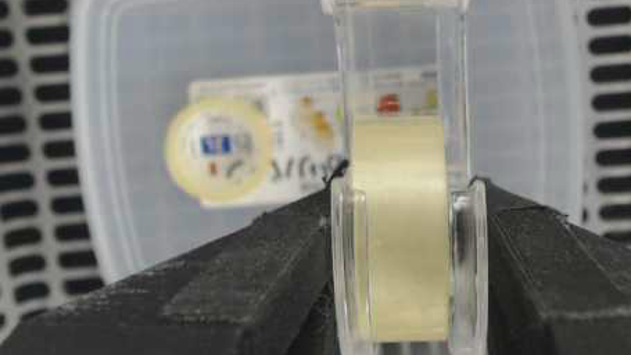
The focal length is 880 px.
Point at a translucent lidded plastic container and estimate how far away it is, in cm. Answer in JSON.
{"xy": [139, 88], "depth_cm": 36.4}
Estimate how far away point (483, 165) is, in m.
0.38
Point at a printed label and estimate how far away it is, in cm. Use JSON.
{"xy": [300, 122], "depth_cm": 36.9}
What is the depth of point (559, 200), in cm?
37.7
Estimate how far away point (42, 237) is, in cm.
45.4
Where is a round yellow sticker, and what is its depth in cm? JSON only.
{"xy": [218, 150], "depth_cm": 36.9}
